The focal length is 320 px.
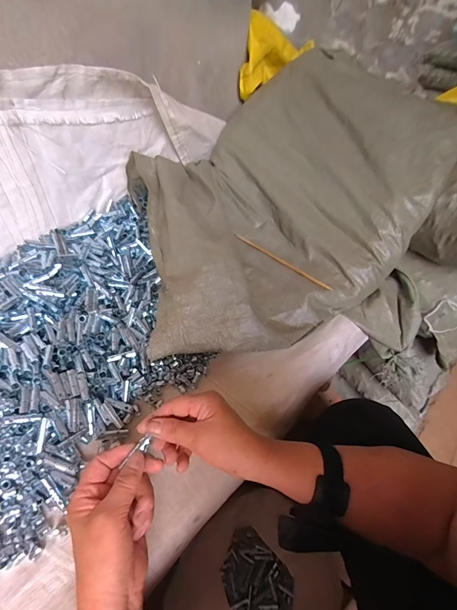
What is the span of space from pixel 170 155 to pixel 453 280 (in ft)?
2.256

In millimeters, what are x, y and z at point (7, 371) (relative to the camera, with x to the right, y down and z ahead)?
(-304, 91, 435)

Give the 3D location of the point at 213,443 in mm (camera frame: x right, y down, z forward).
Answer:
(-16, 140, 319)

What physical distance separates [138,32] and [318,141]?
0.370 m

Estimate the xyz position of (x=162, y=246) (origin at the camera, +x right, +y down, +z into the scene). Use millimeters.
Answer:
(-121, -108, 585)

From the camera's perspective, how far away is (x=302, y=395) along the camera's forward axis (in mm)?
512

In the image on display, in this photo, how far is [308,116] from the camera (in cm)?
64.2

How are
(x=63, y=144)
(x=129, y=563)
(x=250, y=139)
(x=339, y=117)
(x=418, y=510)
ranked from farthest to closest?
(x=250, y=139) → (x=339, y=117) → (x=63, y=144) → (x=418, y=510) → (x=129, y=563)

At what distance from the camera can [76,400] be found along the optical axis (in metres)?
0.428

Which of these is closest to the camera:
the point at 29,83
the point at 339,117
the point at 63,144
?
the point at 29,83

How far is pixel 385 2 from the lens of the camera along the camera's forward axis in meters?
2.034

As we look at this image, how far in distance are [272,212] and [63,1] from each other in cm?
45.1

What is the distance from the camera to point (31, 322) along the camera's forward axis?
496mm

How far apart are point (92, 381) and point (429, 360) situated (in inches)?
31.34

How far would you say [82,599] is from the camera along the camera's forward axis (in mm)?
264

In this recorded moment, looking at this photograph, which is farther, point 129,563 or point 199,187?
point 199,187

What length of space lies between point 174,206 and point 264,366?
315mm

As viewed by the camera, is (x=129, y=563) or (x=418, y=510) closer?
(x=129, y=563)

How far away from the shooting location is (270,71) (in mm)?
778

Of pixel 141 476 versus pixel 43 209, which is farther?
pixel 43 209

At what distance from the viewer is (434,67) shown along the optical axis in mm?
1843

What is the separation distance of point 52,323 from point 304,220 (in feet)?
1.603

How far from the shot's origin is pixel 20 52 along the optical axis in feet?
1.444
